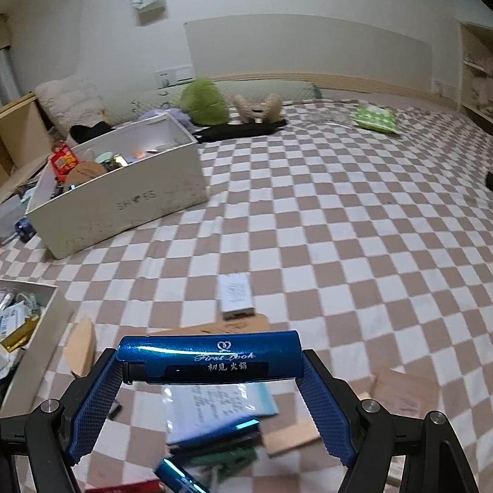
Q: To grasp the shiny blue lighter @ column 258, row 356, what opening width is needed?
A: 20 mm
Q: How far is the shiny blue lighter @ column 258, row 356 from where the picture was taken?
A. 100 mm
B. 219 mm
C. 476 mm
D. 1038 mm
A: A.
